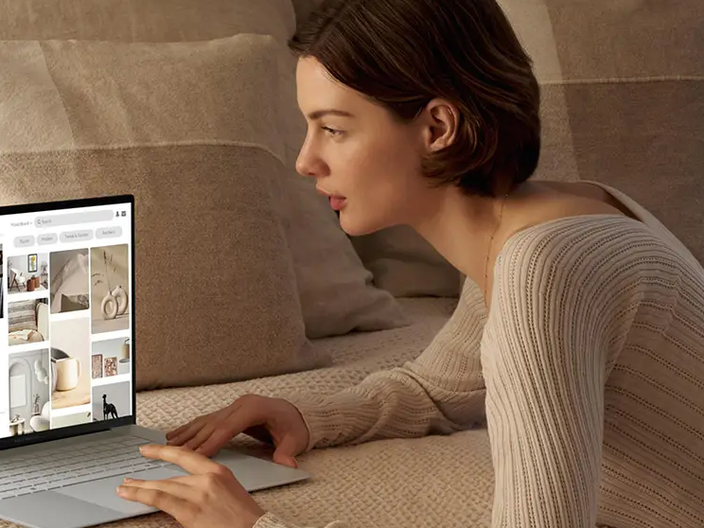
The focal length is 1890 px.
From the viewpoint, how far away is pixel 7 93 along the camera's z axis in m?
1.92

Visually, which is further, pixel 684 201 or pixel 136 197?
pixel 684 201

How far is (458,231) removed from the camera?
1.44m

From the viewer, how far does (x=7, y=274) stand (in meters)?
1.60

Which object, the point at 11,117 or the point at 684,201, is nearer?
the point at 11,117

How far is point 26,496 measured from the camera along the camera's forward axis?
5.01ft

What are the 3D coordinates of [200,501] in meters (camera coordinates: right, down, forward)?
(-0.11, 0.18, 1.42)

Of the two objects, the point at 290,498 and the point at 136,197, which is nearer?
the point at 290,498

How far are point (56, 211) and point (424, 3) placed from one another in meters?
0.43

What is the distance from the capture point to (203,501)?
141 centimetres

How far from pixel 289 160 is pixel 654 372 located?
35.8 inches

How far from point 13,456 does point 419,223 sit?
0.43m

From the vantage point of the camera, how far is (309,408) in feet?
5.58

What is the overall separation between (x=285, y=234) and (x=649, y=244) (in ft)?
2.52

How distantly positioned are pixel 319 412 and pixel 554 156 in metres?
0.68

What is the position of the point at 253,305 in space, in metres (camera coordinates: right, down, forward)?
(-0.10, 0.04, 1.95)

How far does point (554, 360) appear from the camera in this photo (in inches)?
48.1

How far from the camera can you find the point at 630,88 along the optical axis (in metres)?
2.31

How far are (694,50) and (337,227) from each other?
1.67ft

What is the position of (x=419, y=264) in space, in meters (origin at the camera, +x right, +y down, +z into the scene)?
(0.09, 0.00, 2.40)

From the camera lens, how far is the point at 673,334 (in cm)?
134

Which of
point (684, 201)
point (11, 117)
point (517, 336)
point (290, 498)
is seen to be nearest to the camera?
point (517, 336)

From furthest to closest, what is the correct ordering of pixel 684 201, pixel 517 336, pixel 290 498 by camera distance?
pixel 684 201, pixel 290 498, pixel 517 336
